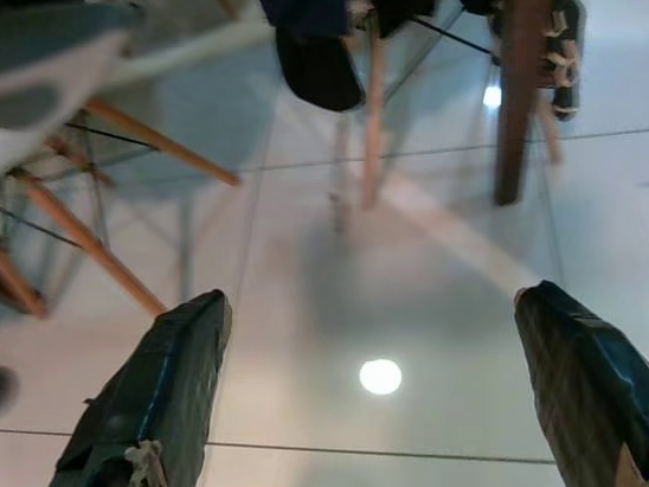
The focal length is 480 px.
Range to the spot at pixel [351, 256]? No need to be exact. approx. 85 centimeters
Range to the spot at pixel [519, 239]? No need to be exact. approx. 79 centimeters
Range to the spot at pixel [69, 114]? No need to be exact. approx. 59 centimeters
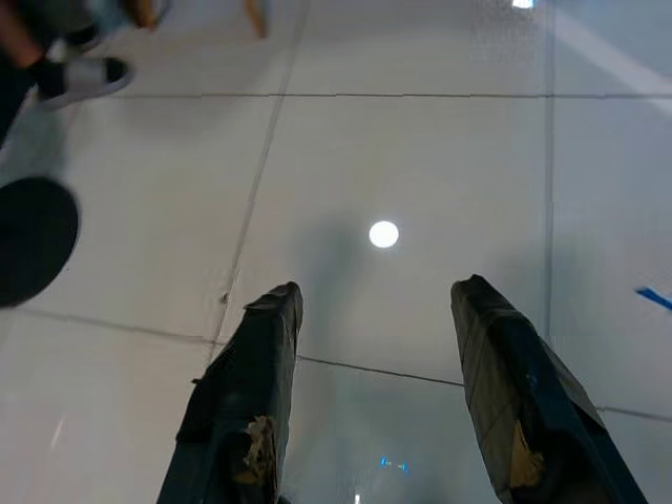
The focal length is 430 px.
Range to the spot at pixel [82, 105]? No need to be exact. approx. 107 centimeters
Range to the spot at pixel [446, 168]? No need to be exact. approx. 81 centimeters
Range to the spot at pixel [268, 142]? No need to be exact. approx. 90 centimeters
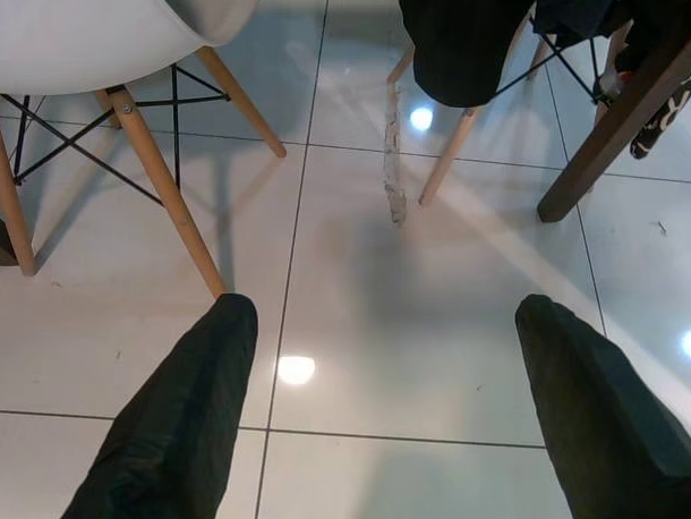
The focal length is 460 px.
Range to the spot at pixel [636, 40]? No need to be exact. approx. 56 centimeters
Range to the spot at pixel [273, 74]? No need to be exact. approx. 99 centimeters
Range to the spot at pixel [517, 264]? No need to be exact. approx. 83 centimeters
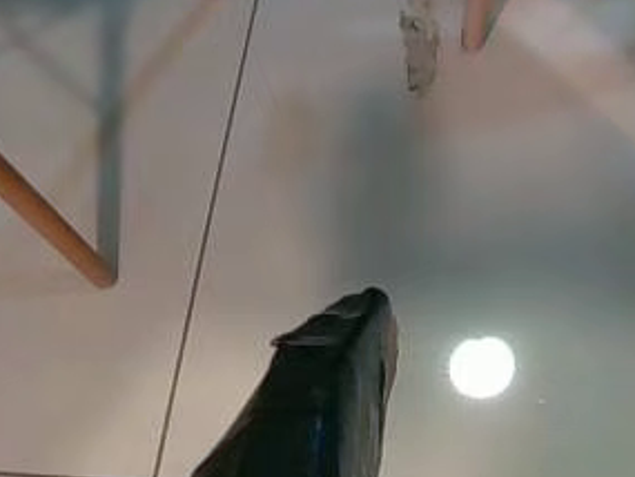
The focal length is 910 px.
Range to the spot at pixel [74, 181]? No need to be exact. approx. 92 centimeters
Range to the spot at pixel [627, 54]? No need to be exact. approx. 80 centimeters
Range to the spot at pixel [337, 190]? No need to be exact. approx. 84 centimeters
